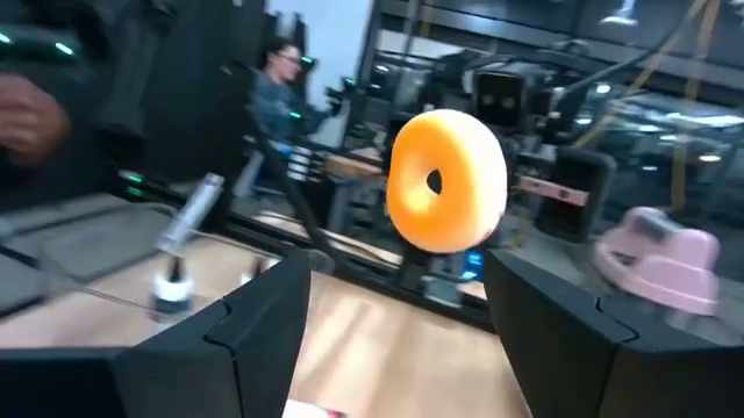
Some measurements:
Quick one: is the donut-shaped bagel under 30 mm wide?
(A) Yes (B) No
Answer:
B
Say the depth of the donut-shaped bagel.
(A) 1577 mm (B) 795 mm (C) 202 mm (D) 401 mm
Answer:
C
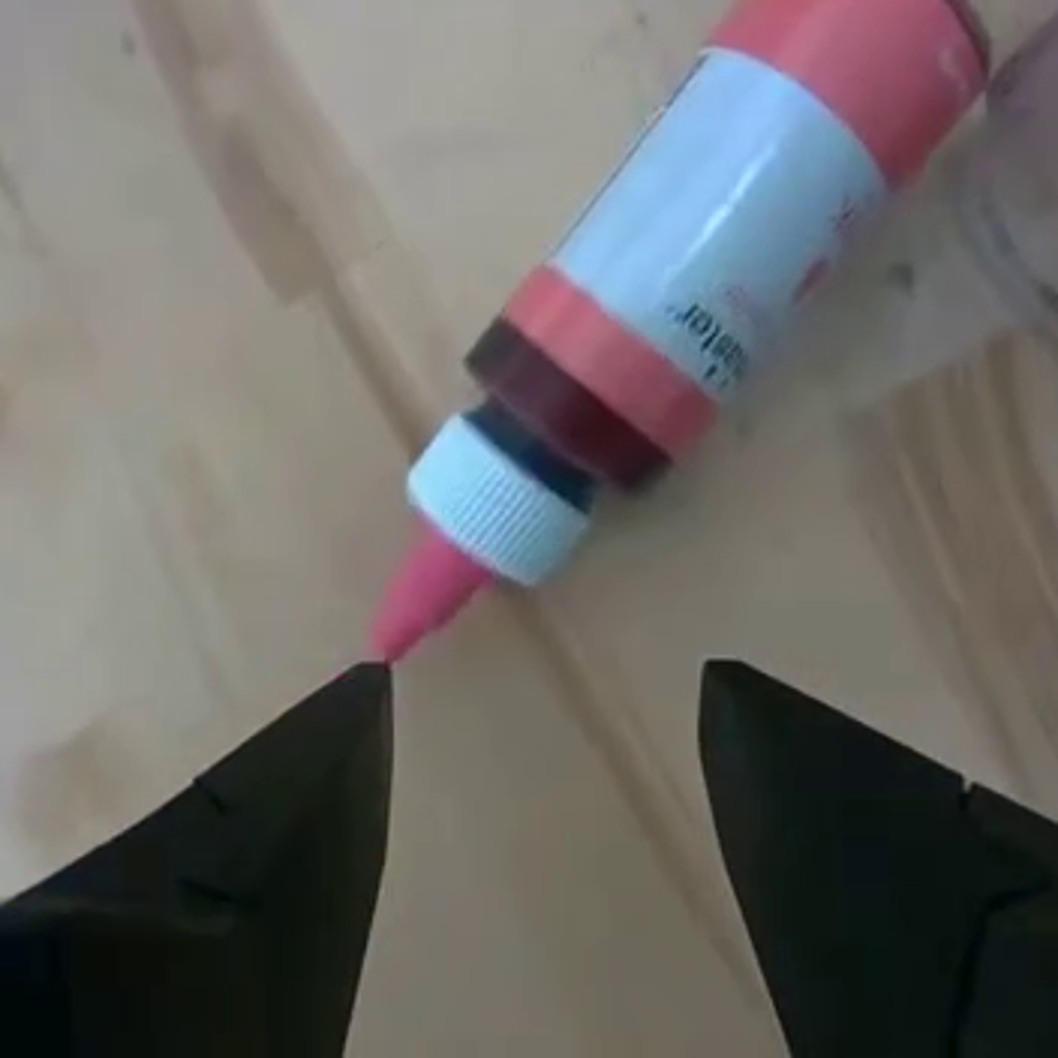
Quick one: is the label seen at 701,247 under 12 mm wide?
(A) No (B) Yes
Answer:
A
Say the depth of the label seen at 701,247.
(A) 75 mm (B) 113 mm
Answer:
B
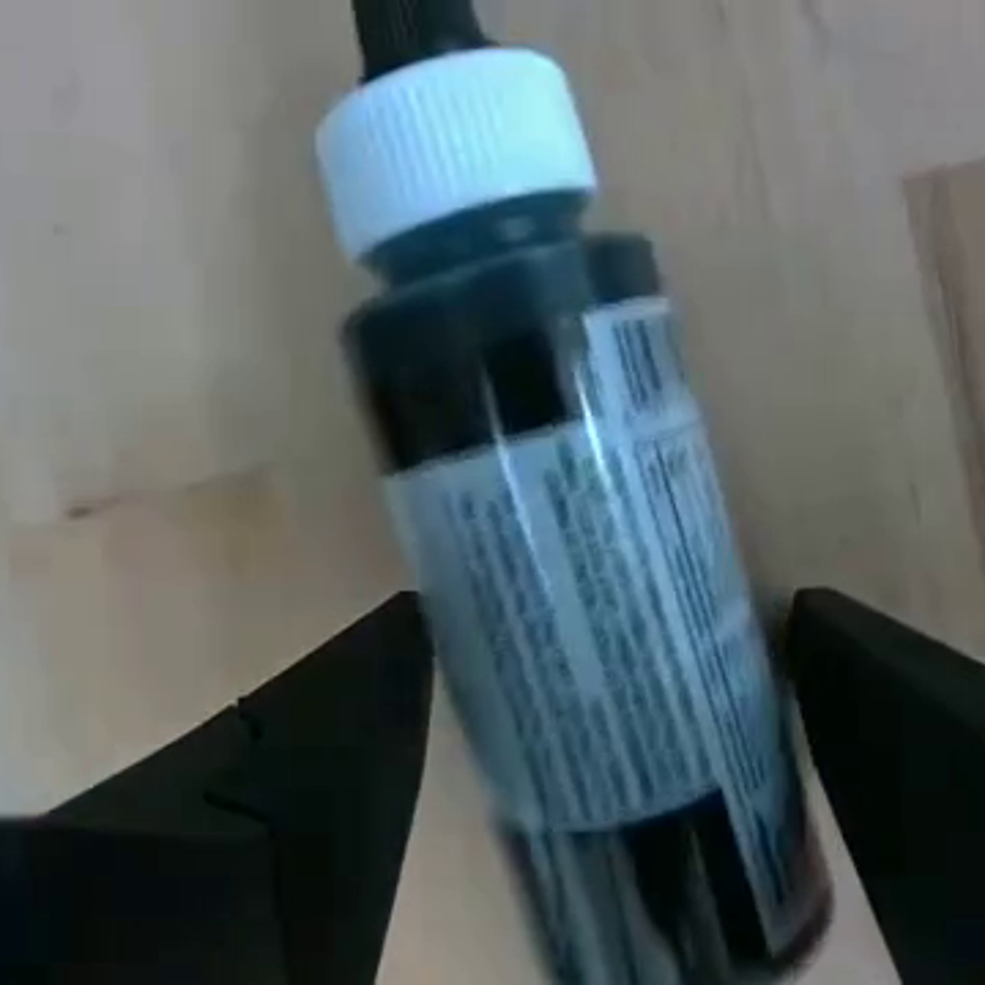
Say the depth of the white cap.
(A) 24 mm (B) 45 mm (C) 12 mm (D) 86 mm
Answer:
D
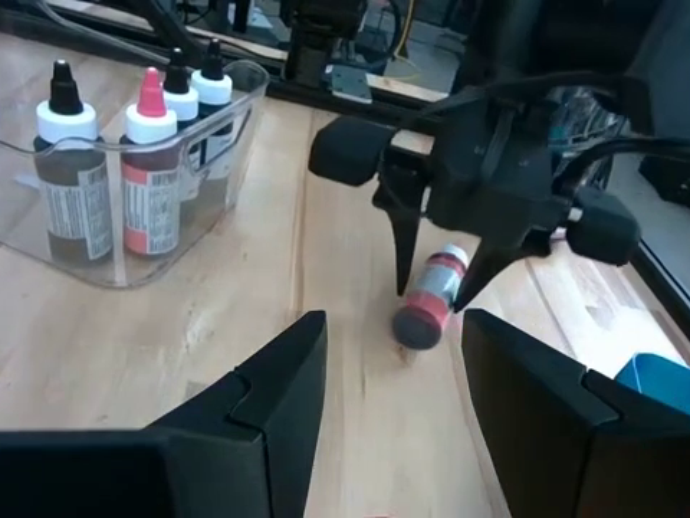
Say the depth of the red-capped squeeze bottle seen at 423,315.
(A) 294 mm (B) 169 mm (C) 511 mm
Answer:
A
